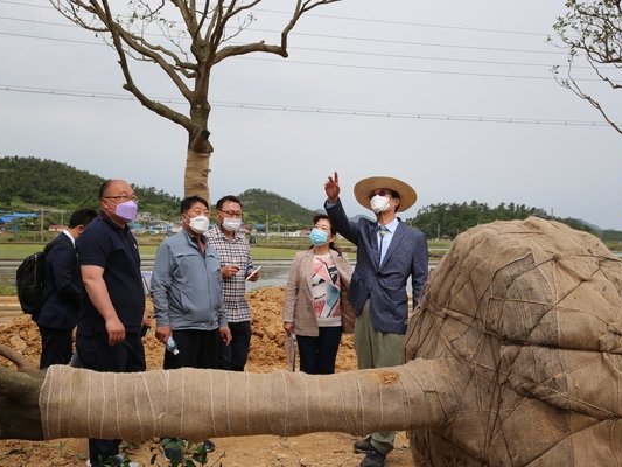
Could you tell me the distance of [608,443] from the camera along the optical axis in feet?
8.44

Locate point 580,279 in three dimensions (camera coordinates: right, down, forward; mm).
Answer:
(1146, 196, 2798)

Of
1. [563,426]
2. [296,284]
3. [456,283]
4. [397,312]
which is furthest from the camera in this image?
[296,284]

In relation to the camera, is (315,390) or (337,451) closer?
(315,390)

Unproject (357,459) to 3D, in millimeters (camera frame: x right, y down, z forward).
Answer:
(341, 1650, 4815)

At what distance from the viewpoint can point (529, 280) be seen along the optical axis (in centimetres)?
278

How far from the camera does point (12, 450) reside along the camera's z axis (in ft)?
15.4

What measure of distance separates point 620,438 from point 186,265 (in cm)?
317

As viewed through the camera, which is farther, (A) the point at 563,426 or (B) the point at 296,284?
(B) the point at 296,284

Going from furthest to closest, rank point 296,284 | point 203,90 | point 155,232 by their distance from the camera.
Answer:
point 155,232 > point 203,90 > point 296,284

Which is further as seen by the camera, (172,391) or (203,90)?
(203,90)

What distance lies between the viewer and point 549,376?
2592mm

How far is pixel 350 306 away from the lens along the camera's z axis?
214 inches

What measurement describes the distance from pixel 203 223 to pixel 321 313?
1.24 meters

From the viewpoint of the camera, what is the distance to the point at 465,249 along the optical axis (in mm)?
3200

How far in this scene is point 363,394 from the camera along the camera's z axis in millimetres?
2829

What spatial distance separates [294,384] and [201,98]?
6.85m

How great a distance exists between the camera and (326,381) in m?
2.86

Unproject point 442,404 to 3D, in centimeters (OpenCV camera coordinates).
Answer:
(58, 76, 291)

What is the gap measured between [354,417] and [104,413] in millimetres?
1027

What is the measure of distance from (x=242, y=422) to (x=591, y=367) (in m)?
1.43

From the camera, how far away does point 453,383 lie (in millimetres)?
2960

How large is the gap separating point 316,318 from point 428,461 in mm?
2180
